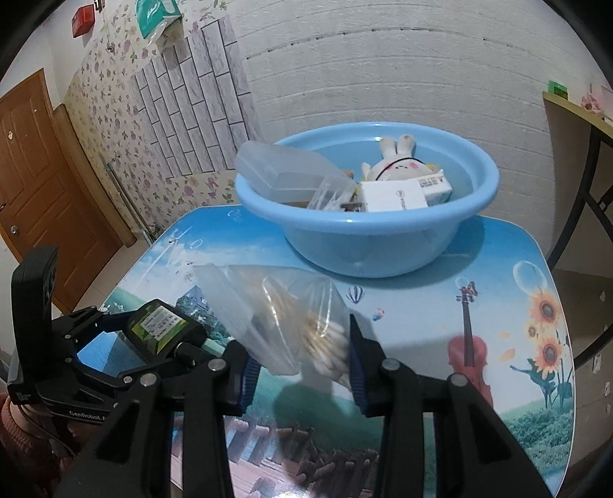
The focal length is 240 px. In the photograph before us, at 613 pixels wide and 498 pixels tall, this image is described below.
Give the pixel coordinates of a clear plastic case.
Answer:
(284,169)

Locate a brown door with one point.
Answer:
(42, 184)

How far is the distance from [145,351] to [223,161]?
33.26 inches

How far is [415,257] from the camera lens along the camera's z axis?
6.63 inches

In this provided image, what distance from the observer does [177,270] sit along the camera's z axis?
0.287 m

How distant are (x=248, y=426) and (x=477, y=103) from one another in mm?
767

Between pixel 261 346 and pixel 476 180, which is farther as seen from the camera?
pixel 476 180

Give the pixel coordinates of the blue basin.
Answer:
(368, 238)

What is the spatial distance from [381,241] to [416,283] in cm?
7.4

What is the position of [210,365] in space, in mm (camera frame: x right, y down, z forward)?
(-34, 39, 74)

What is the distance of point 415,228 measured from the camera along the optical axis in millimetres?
114

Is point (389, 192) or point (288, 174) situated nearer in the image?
point (389, 192)

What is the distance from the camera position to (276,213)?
143mm

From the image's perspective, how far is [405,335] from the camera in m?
0.162

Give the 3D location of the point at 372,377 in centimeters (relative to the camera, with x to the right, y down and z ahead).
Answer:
(2.4, 4.2, 7.3)

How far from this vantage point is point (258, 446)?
119mm

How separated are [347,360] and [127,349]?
0.825ft

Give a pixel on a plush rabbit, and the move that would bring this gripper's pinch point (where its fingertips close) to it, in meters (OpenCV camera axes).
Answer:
(395, 165), offset (0.099, -0.139, 0.103)

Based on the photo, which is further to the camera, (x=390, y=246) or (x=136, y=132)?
(x=136, y=132)

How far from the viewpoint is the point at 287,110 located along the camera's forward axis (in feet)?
2.026

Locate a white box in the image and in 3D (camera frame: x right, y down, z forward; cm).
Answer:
(395, 195), at (6.1, -4.2, 14.6)

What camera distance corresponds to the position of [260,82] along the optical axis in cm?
56.4
